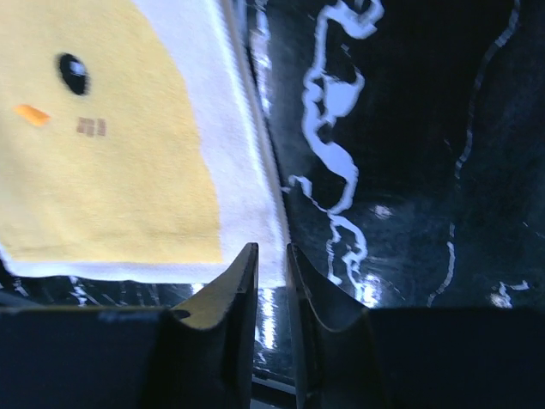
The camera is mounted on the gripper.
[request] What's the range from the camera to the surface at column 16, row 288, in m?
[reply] About 0.318m.
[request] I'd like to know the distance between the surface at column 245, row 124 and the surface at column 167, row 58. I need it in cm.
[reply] About 4.4cm.
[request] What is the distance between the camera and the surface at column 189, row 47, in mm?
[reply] About 141mm.
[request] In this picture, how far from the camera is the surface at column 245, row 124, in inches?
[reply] About 6.0in.
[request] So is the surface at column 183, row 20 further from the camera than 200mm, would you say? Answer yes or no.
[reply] No.
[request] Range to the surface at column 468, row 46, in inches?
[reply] About 4.6in.
